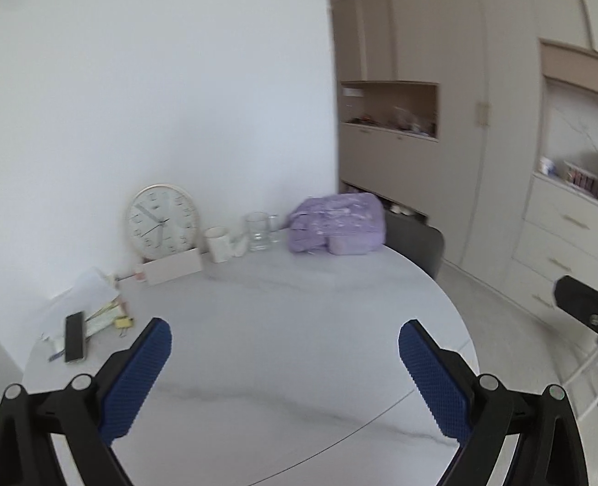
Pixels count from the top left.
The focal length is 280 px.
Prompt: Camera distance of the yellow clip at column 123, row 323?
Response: About 65.4 centimetres.

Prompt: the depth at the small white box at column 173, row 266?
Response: About 84.5 centimetres.

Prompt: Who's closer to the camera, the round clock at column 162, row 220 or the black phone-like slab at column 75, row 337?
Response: The black phone-like slab.

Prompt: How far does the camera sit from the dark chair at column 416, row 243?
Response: About 90.8 centimetres.

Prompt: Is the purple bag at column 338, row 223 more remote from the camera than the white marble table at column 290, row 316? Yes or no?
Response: Yes.

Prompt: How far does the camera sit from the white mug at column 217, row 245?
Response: About 90.7 centimetres.

